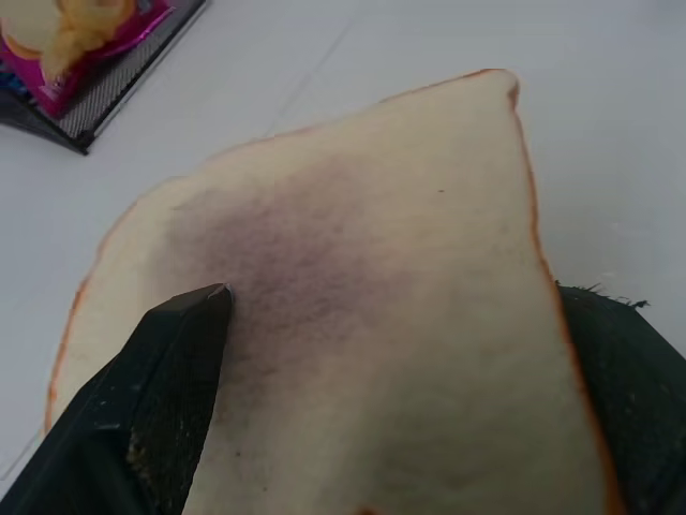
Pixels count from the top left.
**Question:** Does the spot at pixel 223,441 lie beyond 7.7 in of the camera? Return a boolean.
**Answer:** false

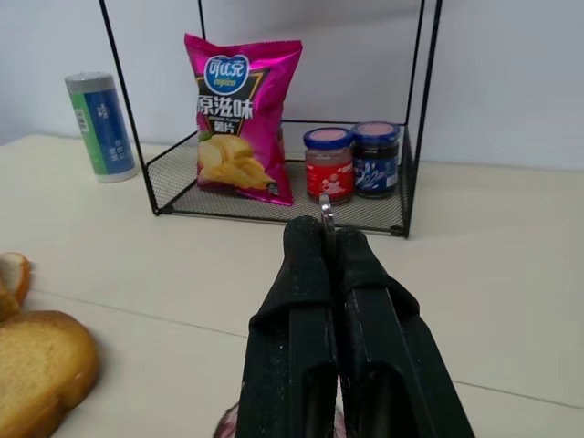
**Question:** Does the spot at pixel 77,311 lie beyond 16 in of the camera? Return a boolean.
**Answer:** false

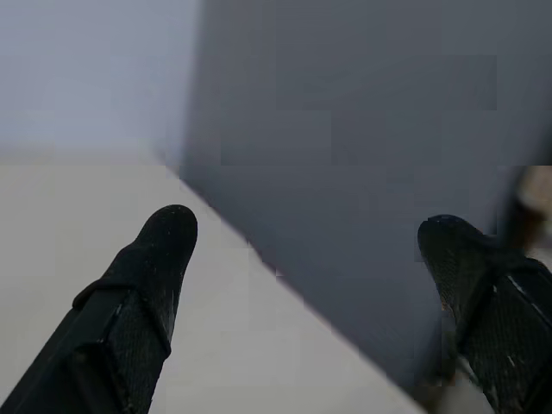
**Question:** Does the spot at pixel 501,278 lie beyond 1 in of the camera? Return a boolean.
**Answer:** true

